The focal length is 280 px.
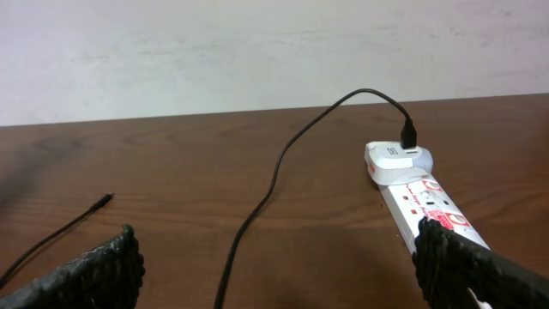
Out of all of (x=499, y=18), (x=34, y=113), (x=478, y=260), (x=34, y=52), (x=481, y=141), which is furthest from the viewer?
(x=34, y=113)

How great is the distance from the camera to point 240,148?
0.483 metres

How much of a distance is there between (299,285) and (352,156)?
0.232 m

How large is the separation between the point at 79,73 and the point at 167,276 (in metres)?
0.523

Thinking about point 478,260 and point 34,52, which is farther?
point 34,52

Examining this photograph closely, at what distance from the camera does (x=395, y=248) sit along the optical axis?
0.930ft

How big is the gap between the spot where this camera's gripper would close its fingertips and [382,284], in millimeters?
205

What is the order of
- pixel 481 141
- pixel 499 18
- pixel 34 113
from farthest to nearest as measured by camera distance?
pixel 34 113, pixel 499 18, pixel 481 141

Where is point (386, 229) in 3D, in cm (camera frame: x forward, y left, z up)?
(30.5, -12.6, -8.4)

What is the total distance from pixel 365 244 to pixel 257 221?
12.3 cm

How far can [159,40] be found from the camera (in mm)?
543

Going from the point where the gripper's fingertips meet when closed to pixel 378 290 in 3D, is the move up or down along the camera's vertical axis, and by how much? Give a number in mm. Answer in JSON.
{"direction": "down", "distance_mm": 88}

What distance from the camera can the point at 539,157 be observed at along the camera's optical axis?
1.280 ft

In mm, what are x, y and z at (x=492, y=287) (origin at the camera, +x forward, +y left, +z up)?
(64, -51, -31)

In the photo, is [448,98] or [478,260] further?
[448,98]

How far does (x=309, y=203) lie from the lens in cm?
35.1

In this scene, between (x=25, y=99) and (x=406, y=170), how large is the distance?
789 mm

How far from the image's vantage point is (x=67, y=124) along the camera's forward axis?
64.0 cm

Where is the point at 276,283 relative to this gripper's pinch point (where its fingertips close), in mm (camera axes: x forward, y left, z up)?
(167, -5, -88)

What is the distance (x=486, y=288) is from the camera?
0.066 metres

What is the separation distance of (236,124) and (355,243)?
0.352m

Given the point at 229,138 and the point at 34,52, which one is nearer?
the point at 229,138

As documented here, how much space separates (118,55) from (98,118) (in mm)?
166

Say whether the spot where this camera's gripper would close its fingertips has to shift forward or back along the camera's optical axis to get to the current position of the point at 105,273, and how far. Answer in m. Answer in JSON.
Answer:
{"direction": "back", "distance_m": 0.019}

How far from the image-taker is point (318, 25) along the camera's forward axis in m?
0.515

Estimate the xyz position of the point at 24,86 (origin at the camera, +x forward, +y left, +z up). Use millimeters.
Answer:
(608, 546, 147)

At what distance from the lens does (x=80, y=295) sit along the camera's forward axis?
66mm
